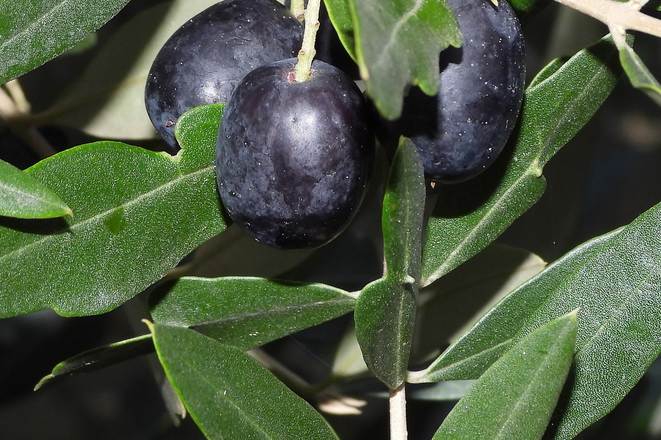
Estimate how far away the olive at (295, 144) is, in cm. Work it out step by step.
Edges: (295, 60), (295, 249)
Physical size ≈ 2.3 cm
Size in pixels = 249 - 60 = 189 px
Focal length ≈ 5450 px
Distance = focal length × physical size / size in pixels = 5450 × 2.3 / 189 = 66.3 cm
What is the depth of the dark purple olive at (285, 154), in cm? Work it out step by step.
Edges: (294, 60), (294, 249)
Physical size ≈ 2.3 cm
Size in pixels = 249 - 60 = 189 px
Distance = focal length × physical size / size in pixels = 5450 × 2.3 / 189 = 66.3 cm
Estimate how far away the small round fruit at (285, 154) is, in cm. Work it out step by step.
Edges: (294, 60), (294, 249)
Physical size ≈ 2.3 cm
Size in pixels = 249 - 60 = 189 px
Distance = focal length × physical size / size in pixels = 5450 × 2.3 / 189 = 66.3 cm
